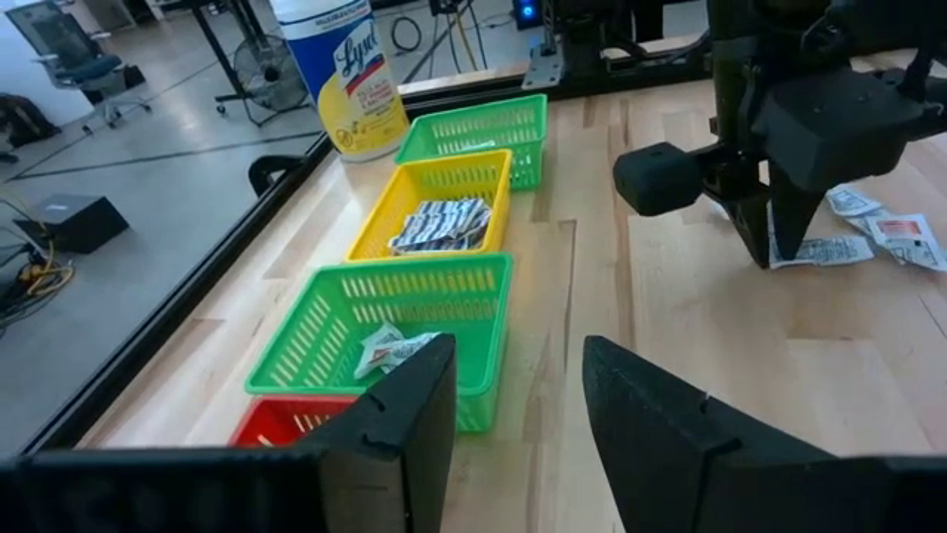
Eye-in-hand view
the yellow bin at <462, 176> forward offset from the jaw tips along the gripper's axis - 371 mm.
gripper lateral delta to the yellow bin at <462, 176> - Left by 27 mm.
